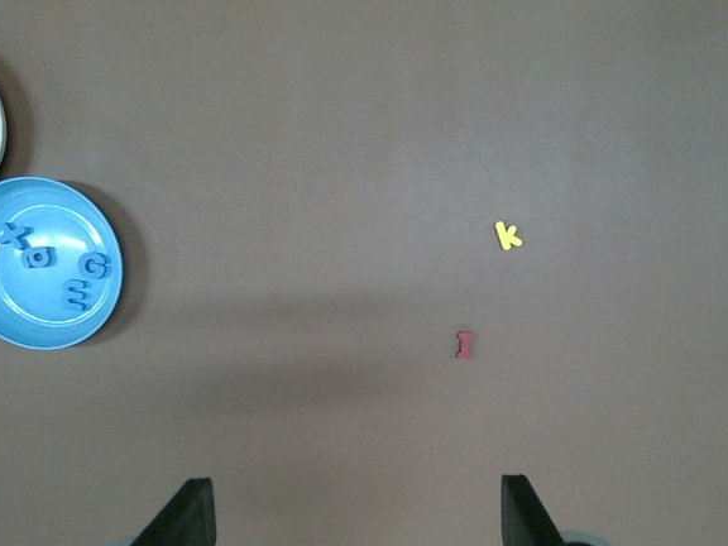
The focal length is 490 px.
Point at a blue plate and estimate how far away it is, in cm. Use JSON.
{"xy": [52, 253], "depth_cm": 57.2}
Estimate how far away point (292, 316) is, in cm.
57.7
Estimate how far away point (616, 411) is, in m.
0.578
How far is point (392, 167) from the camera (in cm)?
55.2
